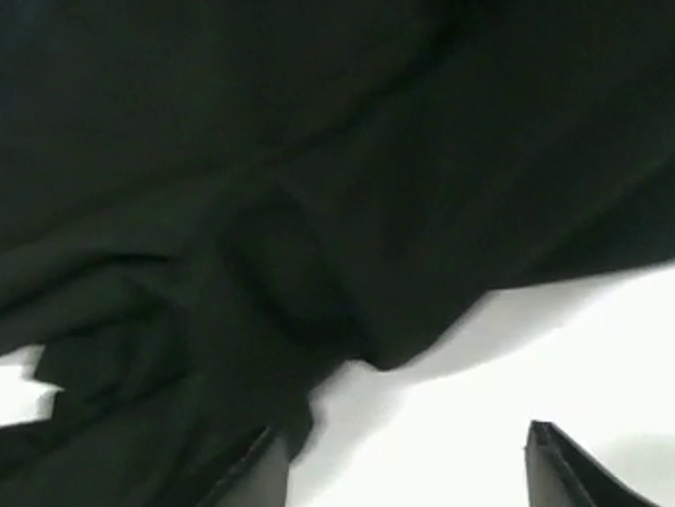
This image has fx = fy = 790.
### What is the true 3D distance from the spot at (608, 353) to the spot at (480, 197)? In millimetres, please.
That's roughly 67 mm.

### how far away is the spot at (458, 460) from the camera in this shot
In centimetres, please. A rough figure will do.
That's 27 cm.

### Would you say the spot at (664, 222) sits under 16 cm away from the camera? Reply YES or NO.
NO

